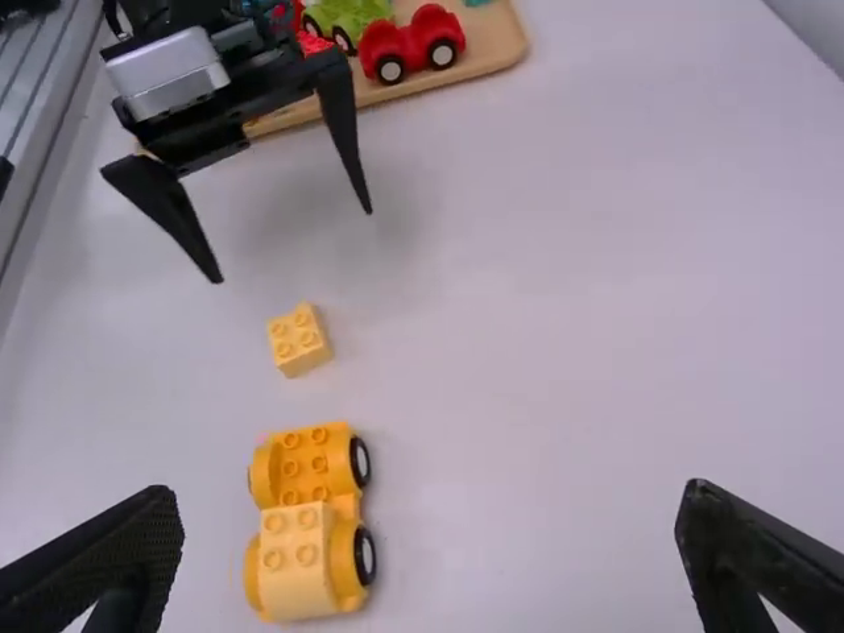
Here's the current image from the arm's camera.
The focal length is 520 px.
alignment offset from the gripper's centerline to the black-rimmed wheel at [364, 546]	left: 3 centimeters and down: 14 centimeters
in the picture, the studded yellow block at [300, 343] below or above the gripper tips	above
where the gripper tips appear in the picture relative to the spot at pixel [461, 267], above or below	below
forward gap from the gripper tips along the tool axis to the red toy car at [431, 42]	44 centimeters
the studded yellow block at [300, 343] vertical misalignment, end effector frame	down: 8 centimeters
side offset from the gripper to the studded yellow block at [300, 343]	left: 8 centimeters
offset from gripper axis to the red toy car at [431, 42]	right: 0 centimeters and up: 10 centimeters
